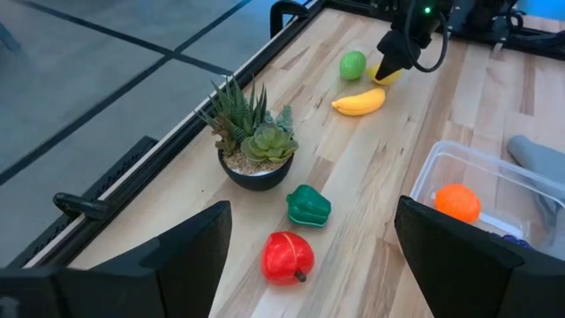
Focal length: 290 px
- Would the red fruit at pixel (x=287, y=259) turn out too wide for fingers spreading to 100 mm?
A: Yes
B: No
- B
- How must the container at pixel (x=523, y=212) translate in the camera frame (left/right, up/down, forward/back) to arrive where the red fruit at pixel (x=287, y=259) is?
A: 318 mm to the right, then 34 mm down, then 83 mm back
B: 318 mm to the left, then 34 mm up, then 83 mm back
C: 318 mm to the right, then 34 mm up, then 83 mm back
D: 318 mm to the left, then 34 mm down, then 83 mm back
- D
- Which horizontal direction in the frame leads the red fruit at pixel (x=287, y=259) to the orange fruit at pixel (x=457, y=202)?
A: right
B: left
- A
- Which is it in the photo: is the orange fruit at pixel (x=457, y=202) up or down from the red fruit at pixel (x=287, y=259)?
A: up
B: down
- A
